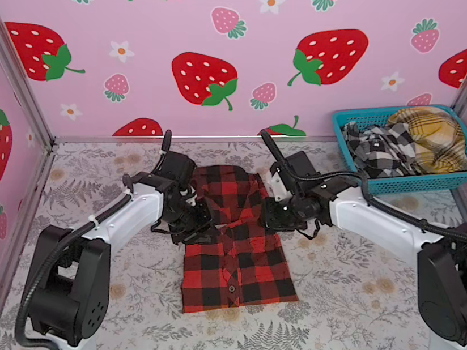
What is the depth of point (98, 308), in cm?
53.2
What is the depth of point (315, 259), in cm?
98.7
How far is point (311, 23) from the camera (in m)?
0.996
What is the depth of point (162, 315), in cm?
90.3
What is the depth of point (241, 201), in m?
1.067
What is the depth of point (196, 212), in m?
0.844
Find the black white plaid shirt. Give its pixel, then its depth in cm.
(388, 151), 107.6 cm
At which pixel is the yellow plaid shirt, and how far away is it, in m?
(440, 144), 1.087 m
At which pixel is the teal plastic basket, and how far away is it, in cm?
(416, 148), 110.2 cm
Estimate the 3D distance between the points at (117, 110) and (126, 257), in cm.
43.7
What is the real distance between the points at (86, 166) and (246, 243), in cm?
52.8
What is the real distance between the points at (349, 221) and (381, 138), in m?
0.556
